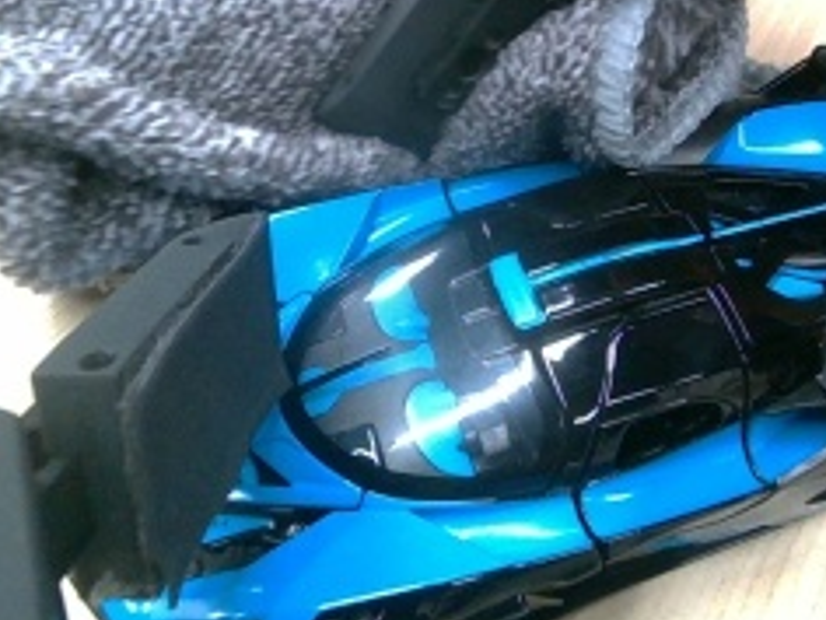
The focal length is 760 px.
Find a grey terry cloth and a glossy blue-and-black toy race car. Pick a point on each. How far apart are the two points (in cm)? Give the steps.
Grey terry cloth: at (127, 50), depth ≈ 11.4 cm
Glossy blue-and-black toy race car: at (554, 422), depth ≈ 9.8 cm
Difference across the image ≈ 8.1 cm
Depth difference = 11.4 - 9.8 = 1.6 cm
Distance = sqrt(difference across the image^2 + depth difference^2) = sqrt(8.1^2 + 1.6^2) = 8.3 cm
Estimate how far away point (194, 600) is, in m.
0.084
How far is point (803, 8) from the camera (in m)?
0.210
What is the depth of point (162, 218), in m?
0.118
